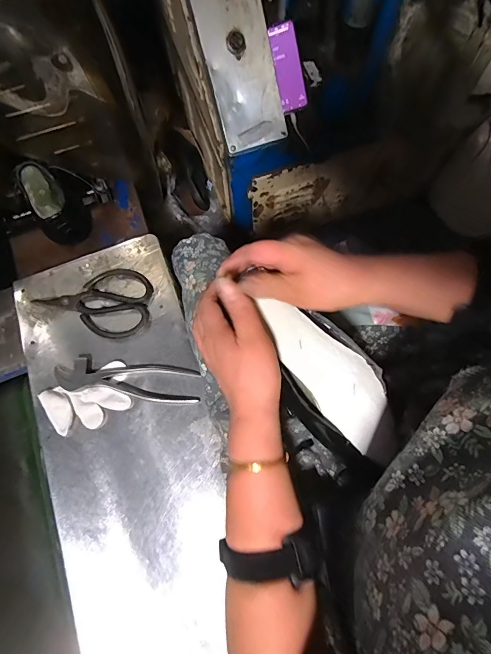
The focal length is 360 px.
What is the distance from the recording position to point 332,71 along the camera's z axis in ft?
2.61

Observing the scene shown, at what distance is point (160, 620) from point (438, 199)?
139.8cm

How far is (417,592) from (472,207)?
1400mm

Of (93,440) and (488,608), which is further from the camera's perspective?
(93,440)

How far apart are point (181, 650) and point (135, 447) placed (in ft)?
0.74

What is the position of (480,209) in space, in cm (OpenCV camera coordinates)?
(82.4, -41.1, 126.6)

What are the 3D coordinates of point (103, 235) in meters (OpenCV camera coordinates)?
(-0.248, -0.159, 0.632)

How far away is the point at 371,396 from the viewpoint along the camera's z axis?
14.31 inches

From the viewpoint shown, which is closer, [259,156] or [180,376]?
[180,376]

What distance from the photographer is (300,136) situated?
785 mm

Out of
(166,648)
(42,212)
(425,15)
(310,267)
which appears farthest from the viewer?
(425,15)

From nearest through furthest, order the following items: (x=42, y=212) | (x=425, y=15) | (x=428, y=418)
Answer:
1. (x=428, y=418)
2. (x=42, y=212)
3. (x=425, y=15)

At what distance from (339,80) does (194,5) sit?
13.11 inches

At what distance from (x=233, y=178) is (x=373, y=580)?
0.76 meters

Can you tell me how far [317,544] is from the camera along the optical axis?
0.33 metres

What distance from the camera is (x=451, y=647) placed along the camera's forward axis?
6.54 inches

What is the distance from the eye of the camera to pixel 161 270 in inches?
20.73

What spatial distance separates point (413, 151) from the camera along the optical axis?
89.7 cm

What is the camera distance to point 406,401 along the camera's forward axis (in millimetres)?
376

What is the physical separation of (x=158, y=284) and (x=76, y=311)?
121mm

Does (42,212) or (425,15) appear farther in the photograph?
(425,15)

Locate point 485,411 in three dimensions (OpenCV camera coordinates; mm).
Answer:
(164, 58, 247)

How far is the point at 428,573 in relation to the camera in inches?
7.73
